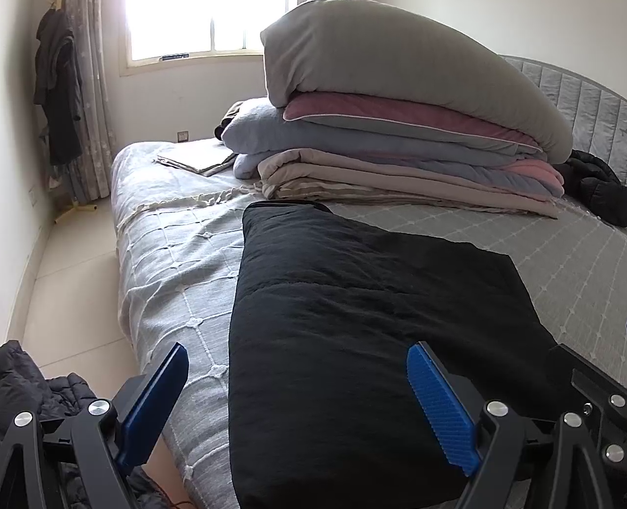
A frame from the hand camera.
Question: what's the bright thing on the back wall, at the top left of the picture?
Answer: a window

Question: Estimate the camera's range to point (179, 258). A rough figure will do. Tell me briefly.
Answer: Somewhere near 16 inches.

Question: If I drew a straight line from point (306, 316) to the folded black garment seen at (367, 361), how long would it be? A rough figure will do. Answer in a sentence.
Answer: My estimate is 2 inches.

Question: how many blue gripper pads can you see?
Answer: two

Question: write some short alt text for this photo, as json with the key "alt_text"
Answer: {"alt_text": "a black garment laid flat on a bed, with a stack of folded bedding behind it"}

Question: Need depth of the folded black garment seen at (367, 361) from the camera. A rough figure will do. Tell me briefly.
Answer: 7 inches from the camera.

